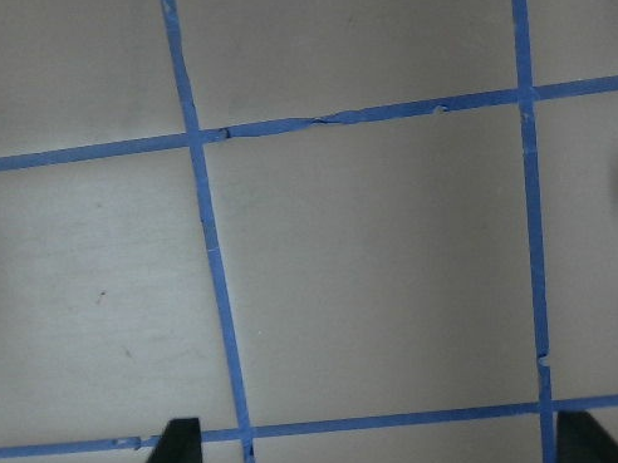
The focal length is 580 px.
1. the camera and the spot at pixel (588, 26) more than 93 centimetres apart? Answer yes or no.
no
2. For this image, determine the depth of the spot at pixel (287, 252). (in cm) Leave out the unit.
44.1
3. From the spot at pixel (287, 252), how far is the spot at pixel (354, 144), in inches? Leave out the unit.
3.8
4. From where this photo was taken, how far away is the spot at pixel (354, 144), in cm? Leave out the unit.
41.8
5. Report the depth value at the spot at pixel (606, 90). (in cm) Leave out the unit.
39.3
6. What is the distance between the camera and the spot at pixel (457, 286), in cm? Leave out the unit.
43.4
